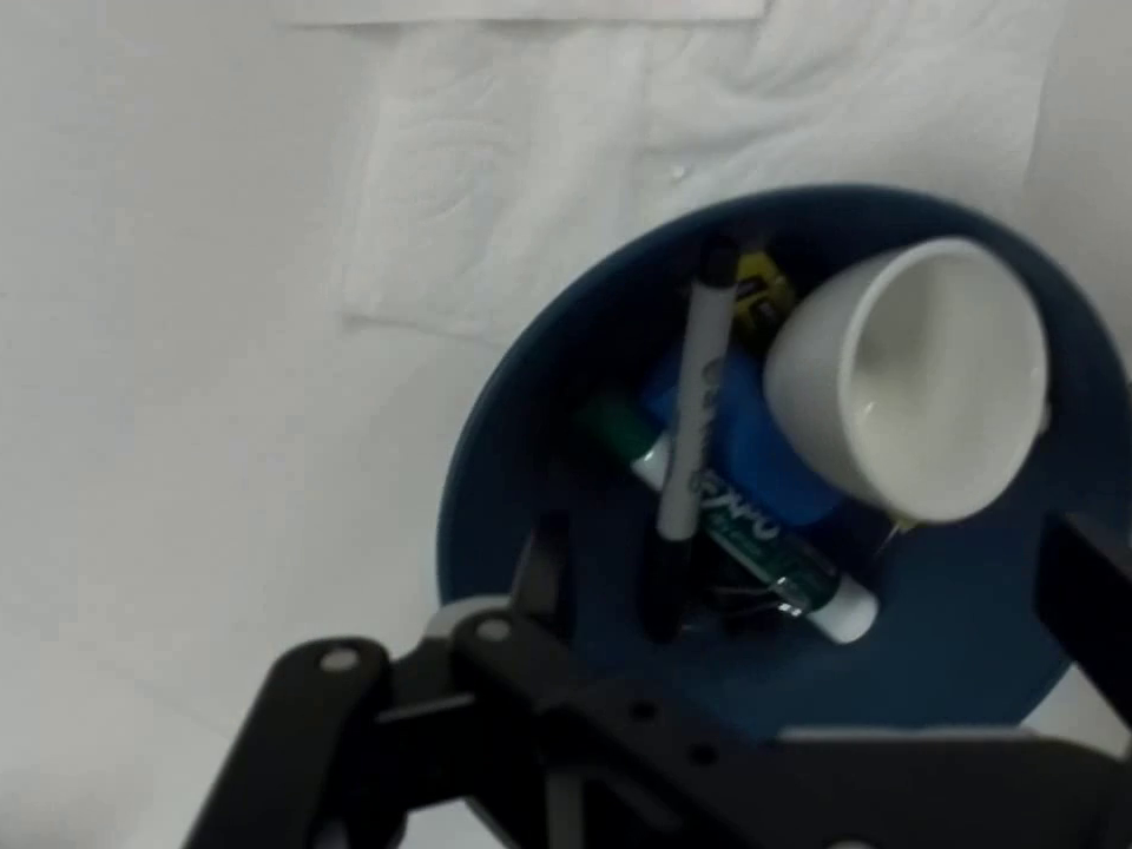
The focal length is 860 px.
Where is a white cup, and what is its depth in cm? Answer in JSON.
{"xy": [908, 351], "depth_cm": 20.0}
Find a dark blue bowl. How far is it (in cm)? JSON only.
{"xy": [955, 662], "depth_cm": 24.7}
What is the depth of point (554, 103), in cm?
22.1
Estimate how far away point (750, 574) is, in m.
0.254
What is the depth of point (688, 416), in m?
0.207
